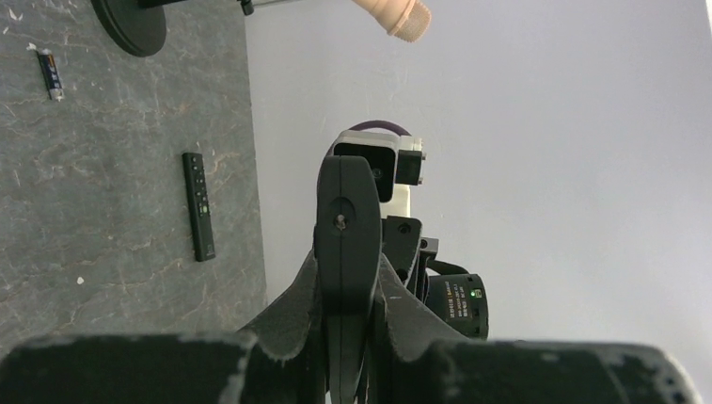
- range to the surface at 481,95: 0.83 meters
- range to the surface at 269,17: 0.91 meters
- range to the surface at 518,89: 0.82 meters
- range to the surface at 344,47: 0.88 meters
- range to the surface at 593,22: 0.81 meters
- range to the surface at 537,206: 0.81 meters
